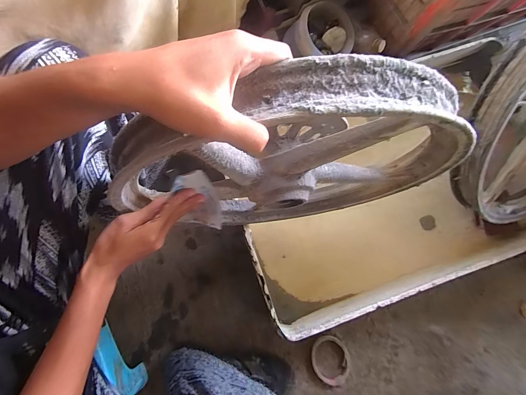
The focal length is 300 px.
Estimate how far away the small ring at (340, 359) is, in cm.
64.9
